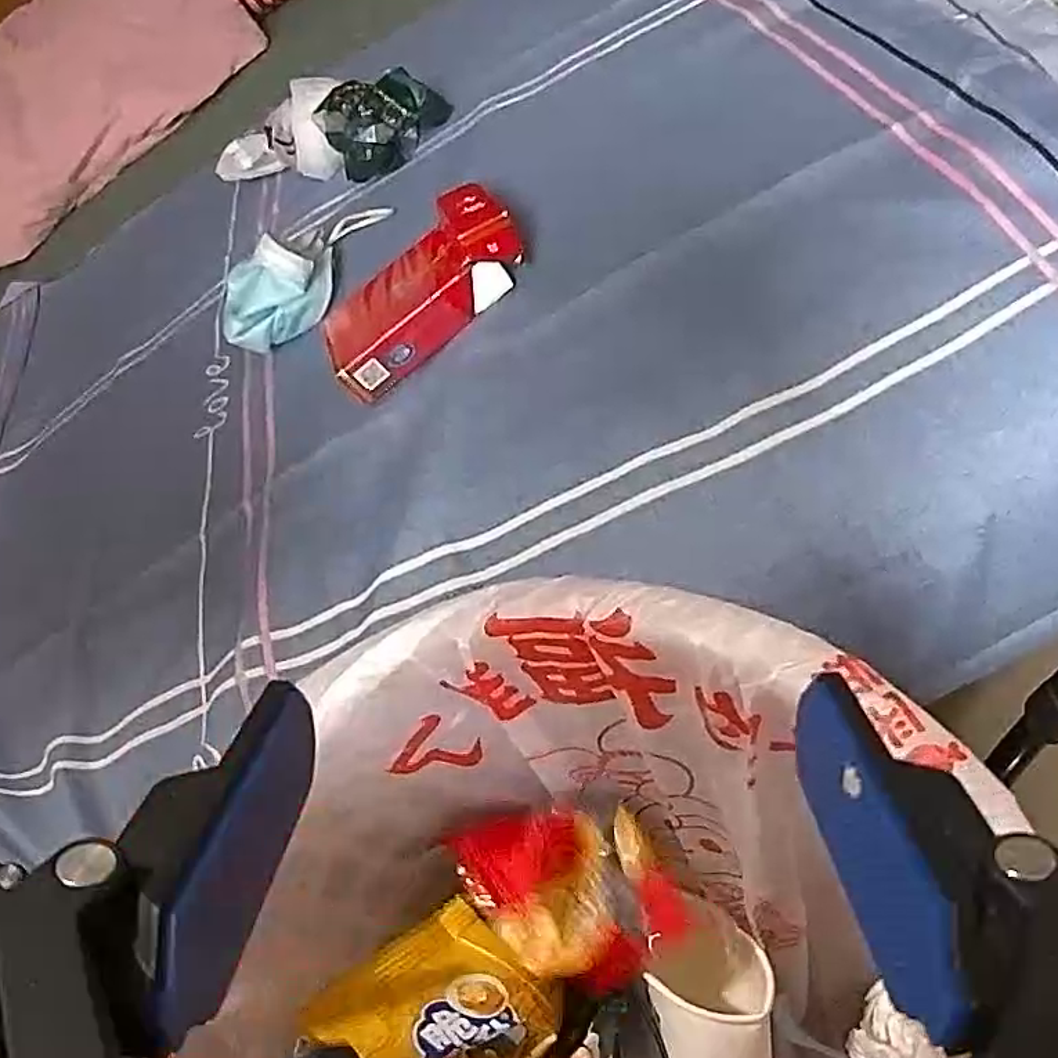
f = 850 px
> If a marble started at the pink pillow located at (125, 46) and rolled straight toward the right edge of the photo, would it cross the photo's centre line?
yes
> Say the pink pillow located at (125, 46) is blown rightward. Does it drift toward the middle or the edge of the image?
the middle
